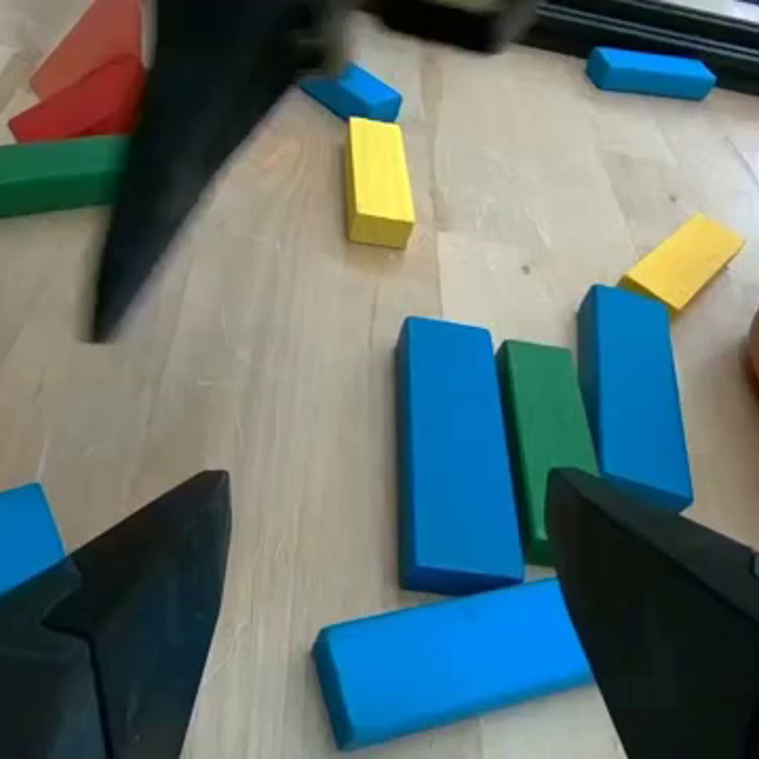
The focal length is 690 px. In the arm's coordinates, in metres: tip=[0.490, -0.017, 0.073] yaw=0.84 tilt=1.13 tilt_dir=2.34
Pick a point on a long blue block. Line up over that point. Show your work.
Long blue block: pixel (627, 370)
Going straight down, the gripper lands at: (326, 653)
Offset right in the image ≈ 0.103 m
Offset up in the image ≈ 0.101 m
Image right, in the arm's axes = (cos(yaw), sin(yaw)) = (cos(0.84), sin(0.84)) = (0.667, 0.745)
Image up, in the arm's axes = (-sin(yaw), cos(yaw)) = (-0.745, 0.667)
Move = offset right × image right + offset up × image up = 0.103 × (0.667, 0.745) + 0.101 × (-0.745, 0.667) = (-0.007, 0.144) m
Target = tip + move = (0.490, -0.017) + (-0.007, 0.144) = (0.483, 0.127) m
Length of the move = √((-0.007)² + 0.144²) = 0.144 m
Already lined up (within 0.02 m)? 0.144 ≥ 0.02, so no
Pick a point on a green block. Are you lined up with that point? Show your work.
Green block: pixel (32, 178)
Going straight down, the gripper lands at: (326, 653)
Offset right in the image ≈ -0.106 m
Offset up in the image ≈ 0.155 m
Image right, in the arm's axes = (cos(yaw), sin(yaw)) = (cos(0.84), sin(0.84)) = (0.667, 0.745)
Image up, in the arm's axes = (-sin(yaw), cos(yaw)) = (-0.745, 0.667)
Move = offset right × image right + offset up × image up = -0.106 × (0.667, 0.745) + 0.155 × (-0.745, 0.667) = (-0.186, 0.024) m
Target = tip + move = (0.490, -0.017) + (-0.186, 0.024) = (0.304, 0.007) m
Length of the move = √((-0.186)² + 0.024²) = 0.188 m
Lined up (within 0.02 m)? 0.188 ≥ 0.02, so no
